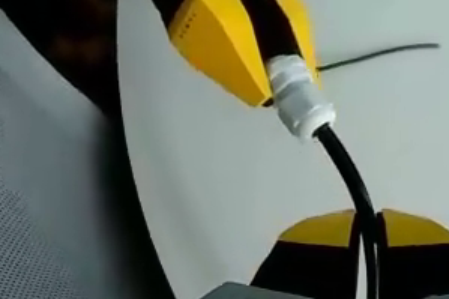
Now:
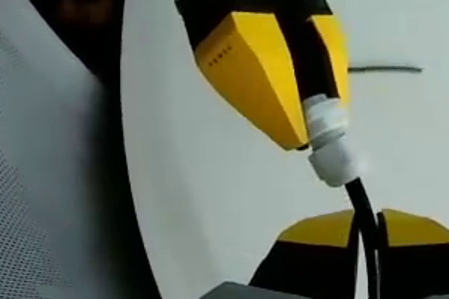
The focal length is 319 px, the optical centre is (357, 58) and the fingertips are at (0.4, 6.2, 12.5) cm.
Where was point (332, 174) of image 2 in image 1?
[298, 121]
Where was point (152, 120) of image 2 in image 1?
[154, 137]
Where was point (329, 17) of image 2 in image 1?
out of view
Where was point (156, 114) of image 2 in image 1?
[158, 131]
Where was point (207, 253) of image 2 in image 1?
[217, 263]
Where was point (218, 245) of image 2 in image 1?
[227, 255]
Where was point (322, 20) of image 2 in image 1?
out of view
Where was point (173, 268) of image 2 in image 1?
[185, 279]
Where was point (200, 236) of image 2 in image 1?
[208, 245]
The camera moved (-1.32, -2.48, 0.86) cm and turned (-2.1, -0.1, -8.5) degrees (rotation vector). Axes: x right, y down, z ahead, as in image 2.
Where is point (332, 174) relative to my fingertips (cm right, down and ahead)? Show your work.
In image 1: (298, 121)
Lens distortion: small
With the camera's turn undone = (298, 121) rotated by (2.1, 0.1, 8.5) degrees = (291, 100)
Disparity in y = 100 - 174 = -74 px
Pixels from centre = 100 - 58 = 42 px
Depth = (focal length × move down - pixels from centre × move ahead) / disparity = (319 × (-2.48) - 42 × 0.86) / (-74) = (-791.12 - 36.12) / (-74) = -827.24 / (-74) = 11.2 cm
Right of the camera ≈ -0.9 cm
Down from the camera ≈ 4.3 cm
Offset = (right, down, depth) - fingertips = (-0.9, 4.3, 11.2) - (0.4, 6.2, 12.5) = (-1.3, -1.9, -1.3) cm
Would closing now pinch that exact spot? no
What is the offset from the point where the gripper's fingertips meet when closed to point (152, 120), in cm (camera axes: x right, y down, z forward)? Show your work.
In image 1: (154, 137)
Lens distortion: too large to triangulate
Depth ≈ 26.6 cm
Right of the camera ≈ -20.4 cm
Down from the camera ≈ 6.2 cm
Offset = (right, down, depth) - fingertips = (-20.4, 6.2, 26.6) - (0.4, 6.2, 12.5) = (-20.8, 0.0, 14.1) cm
Would closing now pinch that exact spot? no
